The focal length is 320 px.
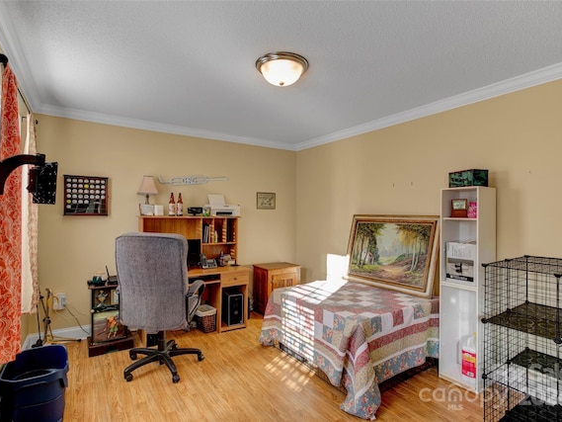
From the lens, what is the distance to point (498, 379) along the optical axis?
106 inches

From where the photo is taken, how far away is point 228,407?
7.70ft

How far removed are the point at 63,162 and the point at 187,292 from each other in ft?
6.96

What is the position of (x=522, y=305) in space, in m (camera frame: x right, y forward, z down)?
(1.89, 2.49, 0.74)

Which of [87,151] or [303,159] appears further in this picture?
[303,159]

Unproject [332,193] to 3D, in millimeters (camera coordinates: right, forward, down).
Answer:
(735, 4532, -254)

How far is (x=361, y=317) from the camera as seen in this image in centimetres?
251

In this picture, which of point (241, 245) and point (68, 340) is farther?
point (241, 245)

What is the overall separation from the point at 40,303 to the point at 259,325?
8.05ft

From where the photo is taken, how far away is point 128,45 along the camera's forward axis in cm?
215

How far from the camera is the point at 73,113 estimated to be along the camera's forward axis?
11.4 ft

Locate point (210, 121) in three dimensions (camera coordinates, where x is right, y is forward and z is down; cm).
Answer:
(-86, 386, -110)

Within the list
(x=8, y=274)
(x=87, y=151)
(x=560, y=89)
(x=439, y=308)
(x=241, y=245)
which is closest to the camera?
(x=8, y=274)

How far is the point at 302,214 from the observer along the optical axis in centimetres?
508

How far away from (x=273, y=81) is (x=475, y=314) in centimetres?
253

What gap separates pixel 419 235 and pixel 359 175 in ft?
3.77

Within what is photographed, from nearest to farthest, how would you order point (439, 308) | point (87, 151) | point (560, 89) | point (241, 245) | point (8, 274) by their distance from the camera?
1. point (8, 274)
2. point (560, 89)
3. point (439, 308)
4. point (87, 151)
5. point (241, 245)

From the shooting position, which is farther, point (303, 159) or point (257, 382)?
point (303, 159)

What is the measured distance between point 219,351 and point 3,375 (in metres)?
1.74

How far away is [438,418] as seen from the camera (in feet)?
7.39

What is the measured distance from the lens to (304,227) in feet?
16.5

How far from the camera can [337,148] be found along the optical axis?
445 centimetres

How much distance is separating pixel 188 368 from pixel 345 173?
2.98 meters
